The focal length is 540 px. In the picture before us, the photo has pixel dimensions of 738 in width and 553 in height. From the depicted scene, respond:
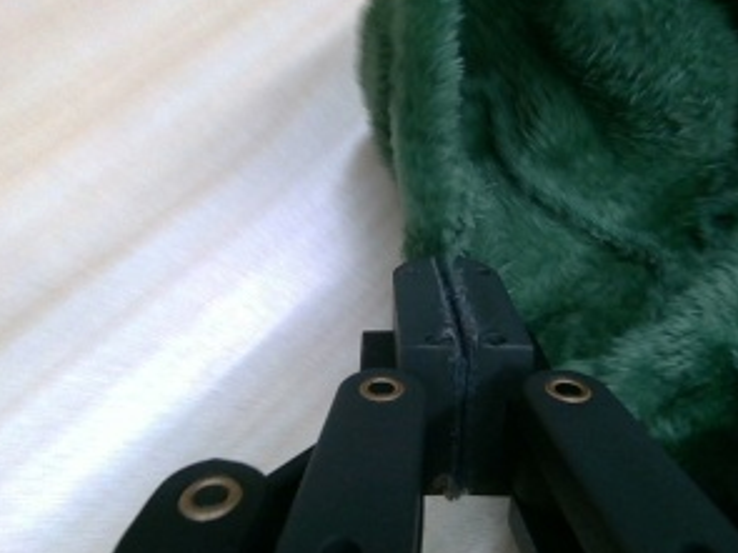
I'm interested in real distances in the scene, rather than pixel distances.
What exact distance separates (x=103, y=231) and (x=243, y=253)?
3.6 cm

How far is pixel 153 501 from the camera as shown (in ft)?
0.190

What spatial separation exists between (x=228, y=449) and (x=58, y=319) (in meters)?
0.051

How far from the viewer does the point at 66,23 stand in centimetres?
16.3

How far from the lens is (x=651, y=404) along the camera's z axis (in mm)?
96

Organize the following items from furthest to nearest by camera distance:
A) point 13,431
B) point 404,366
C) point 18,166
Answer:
point 18,166 → point 13,431 → point 404,366

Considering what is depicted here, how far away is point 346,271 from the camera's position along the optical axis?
13.9 centimetres

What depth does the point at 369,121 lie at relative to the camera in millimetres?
145

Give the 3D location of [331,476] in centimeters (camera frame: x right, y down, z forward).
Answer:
(-0.4, 2.1, 5.8)

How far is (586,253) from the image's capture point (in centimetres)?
13.1

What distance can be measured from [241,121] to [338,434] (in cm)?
11.4

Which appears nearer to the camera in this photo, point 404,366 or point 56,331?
point 404,366

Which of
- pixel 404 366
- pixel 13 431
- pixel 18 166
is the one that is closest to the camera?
pixel 404 366

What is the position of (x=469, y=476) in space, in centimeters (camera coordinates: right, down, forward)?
(1.5, 3.0, 8.1)

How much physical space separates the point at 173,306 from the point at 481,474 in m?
0.085

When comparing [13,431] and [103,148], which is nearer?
[13,431]

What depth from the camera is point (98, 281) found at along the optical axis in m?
0.135

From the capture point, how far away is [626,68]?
129mm

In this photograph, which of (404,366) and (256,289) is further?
(256,289)

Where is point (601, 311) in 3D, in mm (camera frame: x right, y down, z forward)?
(54, 8, 124)

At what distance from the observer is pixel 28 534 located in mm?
114

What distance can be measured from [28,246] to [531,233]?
0.124 metres

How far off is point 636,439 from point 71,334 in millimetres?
122
